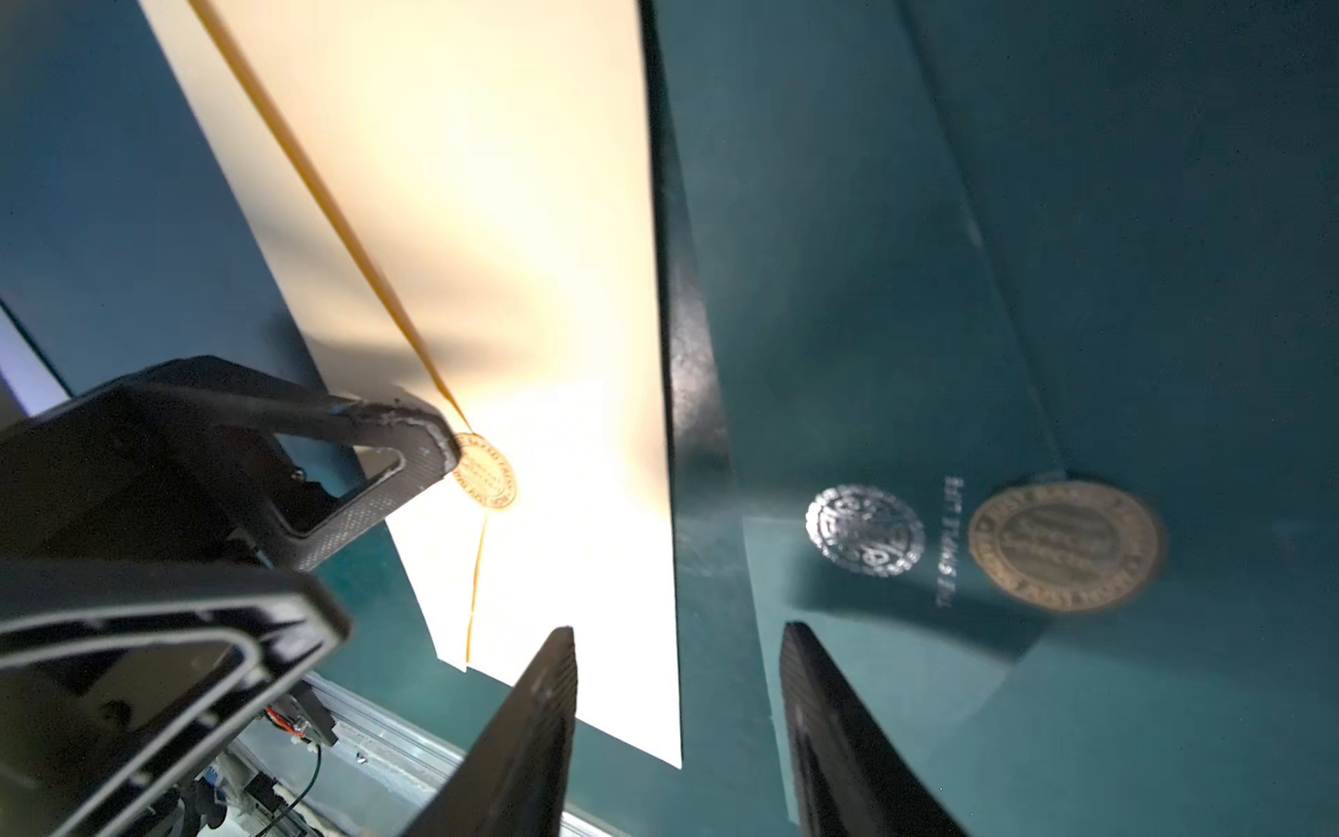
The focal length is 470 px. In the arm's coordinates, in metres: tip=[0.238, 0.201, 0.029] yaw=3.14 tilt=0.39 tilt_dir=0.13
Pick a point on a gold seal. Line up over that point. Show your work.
Gold seal: at (482, 471)
Spot straight below the gripper: (709, 571)
Gap right in the image ≈ -0.066 m
Gap up in the image ≈ 0.009 m
Image right, in the arm's axes = (cos(yaw), sin(yaw)) = (cos(3.14), sin(3.14)) = (-1.000, 0.002)
Image up, in the arm's axes = (-sin(yaw), cos(yaw)) = (-0.002, -1.000)
Move = gap right · image right + gap up · image up = -0.066 · (-1.000, 0.002) + 0.009 · (-0.002, -1.000) = (0.066, -0.009) m
New position = tip + move = (0.238, 0.201) + (0.066, -0.009) = (0.304, 0.192) m
Length of the move = √(0.066² + (-0.009)²) = 0.067 m
Already lined up (within 0.02 m)? 0.067 ≥ 0.02, so no
